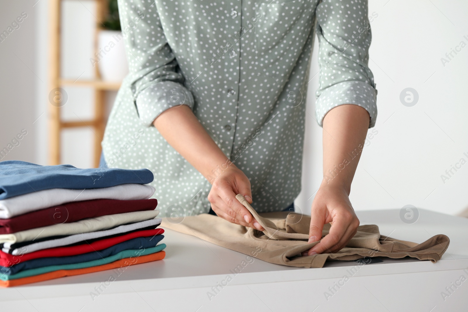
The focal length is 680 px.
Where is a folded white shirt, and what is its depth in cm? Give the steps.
Pixel: (79, 237)
Edge pixels: (2, 250), (160, 222)
Apparent size = √((160 − 2)² + (250 − 222)²) = 160 px
True size ≈ 28.5 cm
Depth = focal length × true size / apparent size = 680 × 28.5 / 160 = 121.1 cm
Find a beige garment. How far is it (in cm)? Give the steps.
Pixel: (297, 236)
Edge pixels: (163, 225), (444, 251)
Apparent size = √((444 − 163)² + (251 − 225)²) = 282 px
True size ≈ 57.0 cm
Depth = focal length × true size / apparent size = 680 × 57.0 / 282 = 137.4 cm
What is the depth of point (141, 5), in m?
1.677
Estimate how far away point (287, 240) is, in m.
1.381
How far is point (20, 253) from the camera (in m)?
1.134
